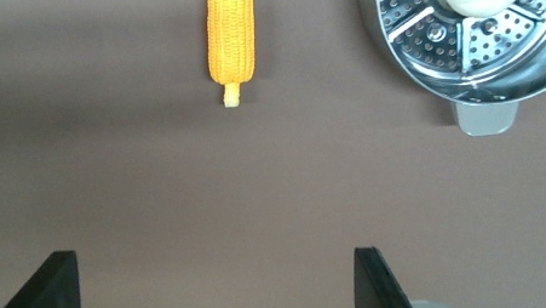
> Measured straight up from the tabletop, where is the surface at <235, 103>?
19 mm
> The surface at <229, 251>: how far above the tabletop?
0 mm
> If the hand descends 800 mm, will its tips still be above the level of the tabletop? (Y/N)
N
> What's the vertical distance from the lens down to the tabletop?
528 mm
